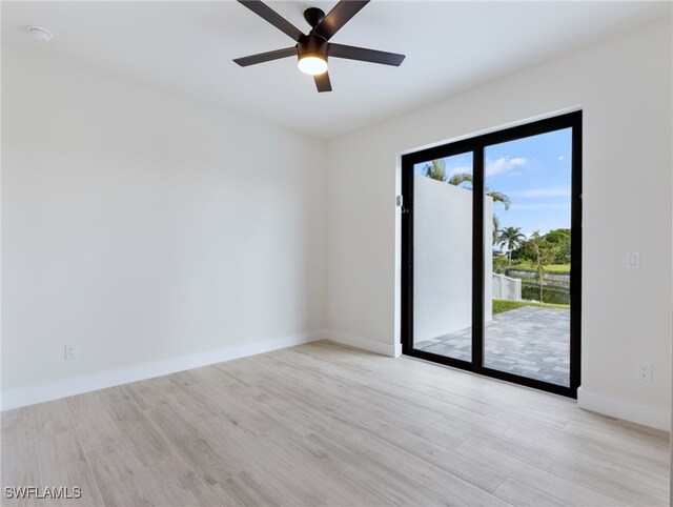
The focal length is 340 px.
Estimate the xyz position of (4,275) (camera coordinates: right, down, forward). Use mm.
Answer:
(-2515, 163, 2584)

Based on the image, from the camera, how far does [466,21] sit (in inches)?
91.4

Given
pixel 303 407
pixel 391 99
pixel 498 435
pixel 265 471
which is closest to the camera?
pixel 265 471

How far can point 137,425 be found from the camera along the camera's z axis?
237 centimetres

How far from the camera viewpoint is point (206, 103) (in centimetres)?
363

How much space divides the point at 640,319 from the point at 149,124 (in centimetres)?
437

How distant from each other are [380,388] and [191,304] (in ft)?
6.82

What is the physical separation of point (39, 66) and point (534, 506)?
174 inches

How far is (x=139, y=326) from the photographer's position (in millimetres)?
3221

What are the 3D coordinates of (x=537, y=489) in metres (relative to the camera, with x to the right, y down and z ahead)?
(1.03, 1.20, 1.74)

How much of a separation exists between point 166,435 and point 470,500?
1858 mm

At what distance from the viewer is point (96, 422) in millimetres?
2414

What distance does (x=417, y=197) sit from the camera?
409 cm

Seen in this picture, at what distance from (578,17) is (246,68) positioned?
248cm

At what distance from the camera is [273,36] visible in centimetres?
251

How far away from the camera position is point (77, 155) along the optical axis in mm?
2896

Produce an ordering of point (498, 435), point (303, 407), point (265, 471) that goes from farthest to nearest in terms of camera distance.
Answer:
point (303, 407)
point (498, 435)
point (265, 471)

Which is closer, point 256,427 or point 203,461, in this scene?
point 203,461

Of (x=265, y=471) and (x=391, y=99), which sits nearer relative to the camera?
(x=265, y=471)

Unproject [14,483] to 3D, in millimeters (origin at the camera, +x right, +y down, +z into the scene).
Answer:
(-1684, 1200, 1780)

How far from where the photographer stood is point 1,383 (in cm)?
257

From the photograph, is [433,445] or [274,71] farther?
[274,71]

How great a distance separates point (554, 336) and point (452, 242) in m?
1.44
